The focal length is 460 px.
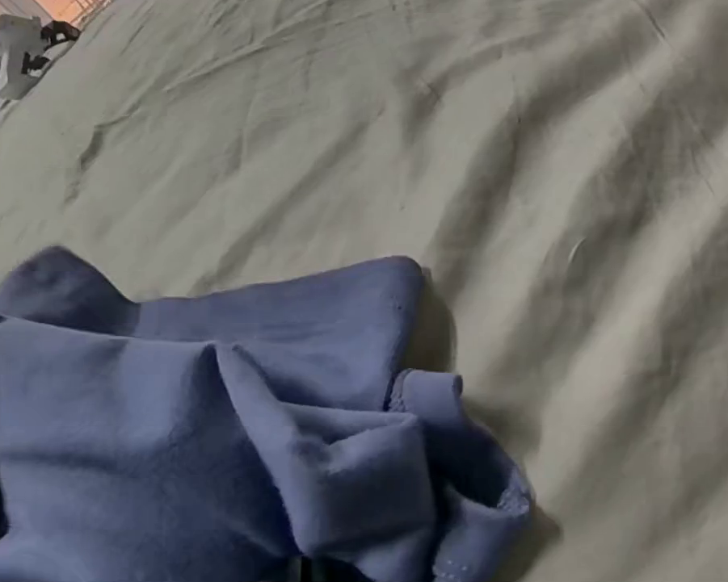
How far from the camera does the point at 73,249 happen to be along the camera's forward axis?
22.4 centimetres

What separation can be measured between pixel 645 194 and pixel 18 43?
1067mm

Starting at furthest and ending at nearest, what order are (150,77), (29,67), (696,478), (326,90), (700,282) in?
(29,67) → (150,77) → (326,90) → (700,282) → (696,478)

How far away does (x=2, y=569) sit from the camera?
0.298ft

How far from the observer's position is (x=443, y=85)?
0.581ft

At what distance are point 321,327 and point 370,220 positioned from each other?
1.64 inches

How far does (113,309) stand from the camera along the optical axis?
15.5 centimetres

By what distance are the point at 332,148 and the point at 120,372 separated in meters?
0.115

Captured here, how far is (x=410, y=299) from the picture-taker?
0.124 metres

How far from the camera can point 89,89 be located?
0.398 m

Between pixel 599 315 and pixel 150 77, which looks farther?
pixel 150 77

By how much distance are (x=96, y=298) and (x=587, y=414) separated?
0.537 feet

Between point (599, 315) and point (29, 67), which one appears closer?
point (599, 315)

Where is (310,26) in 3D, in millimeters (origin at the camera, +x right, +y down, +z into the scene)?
(-27, -162, 253)

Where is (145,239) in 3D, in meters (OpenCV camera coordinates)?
(-0.100, -0.027, 0.197)

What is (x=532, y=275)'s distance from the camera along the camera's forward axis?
0.393 feet

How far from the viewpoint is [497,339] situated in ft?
0.373

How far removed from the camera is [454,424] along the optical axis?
98 millimetres

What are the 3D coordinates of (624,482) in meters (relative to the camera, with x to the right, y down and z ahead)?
(0.059, 0.039, 0.085)

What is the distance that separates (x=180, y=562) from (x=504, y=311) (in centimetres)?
10.4

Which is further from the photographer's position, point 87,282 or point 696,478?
point 87,282

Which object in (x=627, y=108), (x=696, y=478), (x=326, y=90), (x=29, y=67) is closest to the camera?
(x=696, y=478)

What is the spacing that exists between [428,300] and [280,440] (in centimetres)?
5.7
